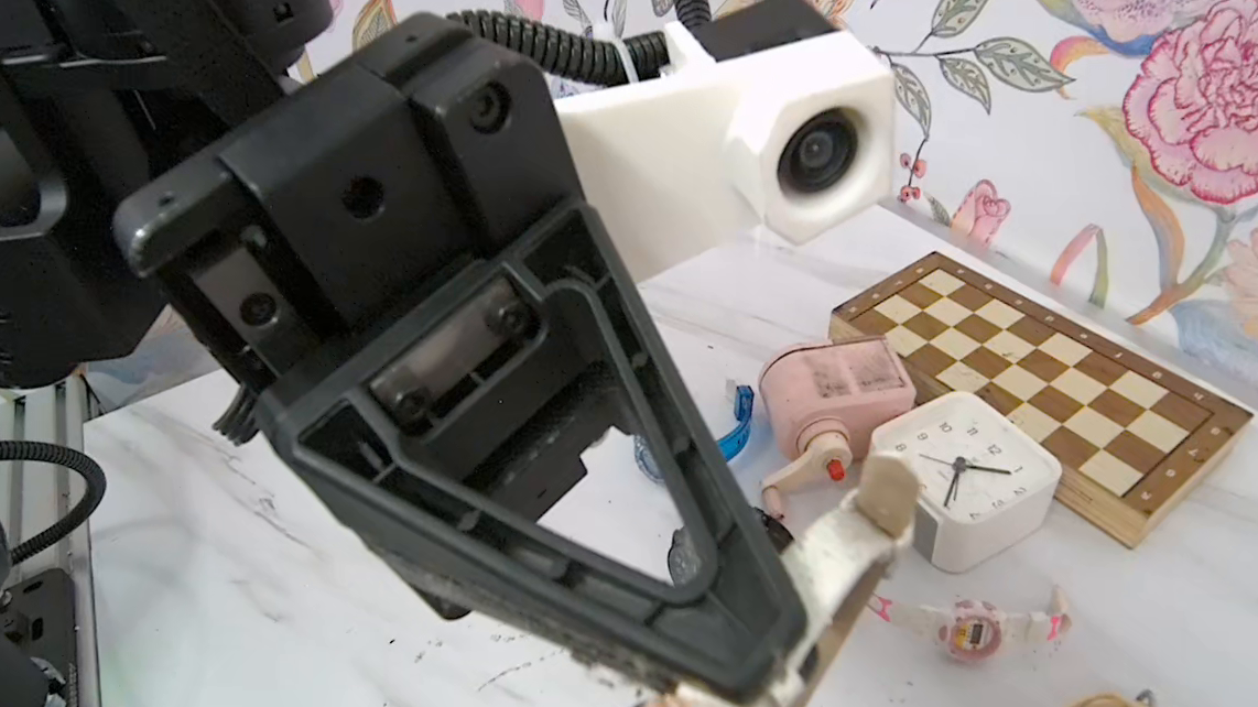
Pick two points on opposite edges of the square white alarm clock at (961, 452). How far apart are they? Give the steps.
Actual size ≈ 9.4 cm
Edge pixels: (935, 400), (1008, 545)
Size in pixels = √((1008 − 935)² + (545 − 400)²) = 162 px
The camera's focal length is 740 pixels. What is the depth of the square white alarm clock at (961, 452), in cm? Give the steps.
Distance from the camera = focal length × actual size / size in pixels = 740 × 9.4 / 162 = 42.9 cm
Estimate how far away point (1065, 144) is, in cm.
60.6
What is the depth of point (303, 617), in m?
0.44
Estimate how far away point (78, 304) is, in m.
0.16
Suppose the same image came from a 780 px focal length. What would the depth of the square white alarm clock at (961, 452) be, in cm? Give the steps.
Distance from the camera = focal length × actual size / size in pixels = 780 × 9.4 / 162 = 45.3 cm
